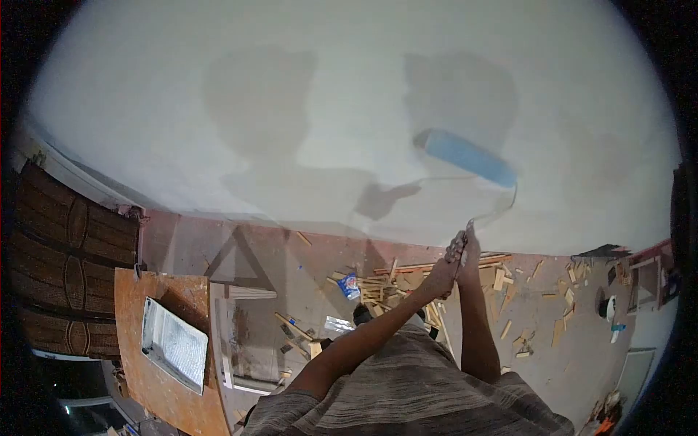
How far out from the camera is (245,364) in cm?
123.2

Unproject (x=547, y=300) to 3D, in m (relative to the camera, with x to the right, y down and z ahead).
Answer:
(1.906, 0.774, 1.373)

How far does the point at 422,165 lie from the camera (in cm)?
56.2

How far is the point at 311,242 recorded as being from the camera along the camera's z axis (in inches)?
59.62

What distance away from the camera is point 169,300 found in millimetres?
633

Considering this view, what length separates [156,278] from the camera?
67.1 cm

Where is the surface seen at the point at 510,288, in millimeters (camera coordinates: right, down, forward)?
(1295, 546, 1359)

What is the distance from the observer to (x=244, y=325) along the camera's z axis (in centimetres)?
134.5

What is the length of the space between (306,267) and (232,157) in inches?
38.76

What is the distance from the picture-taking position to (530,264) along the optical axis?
141.5 centimetres

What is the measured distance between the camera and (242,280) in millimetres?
1503

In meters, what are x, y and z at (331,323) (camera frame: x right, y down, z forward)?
(-0.105, 0.690, 1.360)

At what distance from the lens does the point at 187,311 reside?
0.61 m

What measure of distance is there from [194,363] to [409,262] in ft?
4.49
